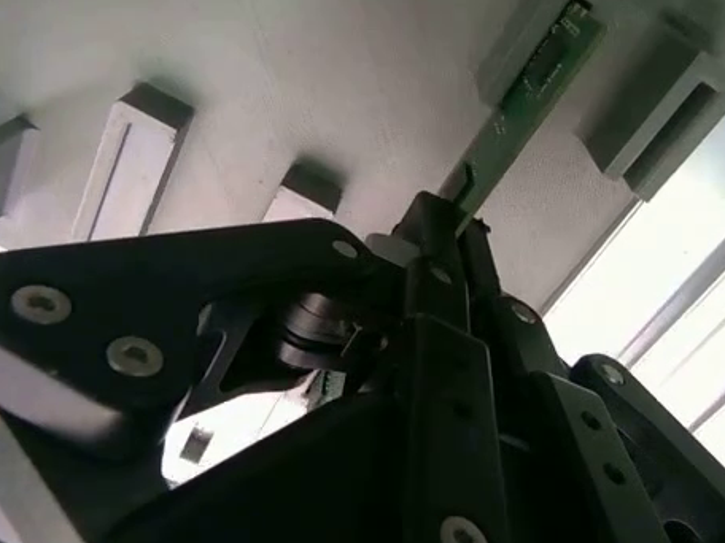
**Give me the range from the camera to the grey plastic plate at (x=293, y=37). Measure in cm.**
16.4 cm

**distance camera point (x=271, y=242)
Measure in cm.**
11.2 cm

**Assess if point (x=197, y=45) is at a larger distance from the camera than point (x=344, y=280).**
Yes

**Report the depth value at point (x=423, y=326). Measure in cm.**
9.8 cm

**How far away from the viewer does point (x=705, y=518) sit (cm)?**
9.5 cm

